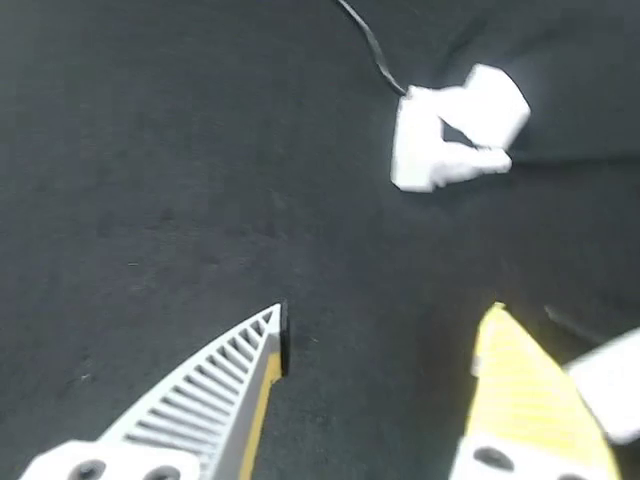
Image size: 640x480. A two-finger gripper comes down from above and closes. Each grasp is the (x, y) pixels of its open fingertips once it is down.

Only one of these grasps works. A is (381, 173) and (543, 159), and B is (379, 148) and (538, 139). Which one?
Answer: B

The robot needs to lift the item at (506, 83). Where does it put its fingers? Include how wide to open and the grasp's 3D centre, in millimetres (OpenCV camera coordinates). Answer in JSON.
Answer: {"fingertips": [[449, 84], [469, 193]], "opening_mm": 73, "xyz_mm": [81, -54, 247]}

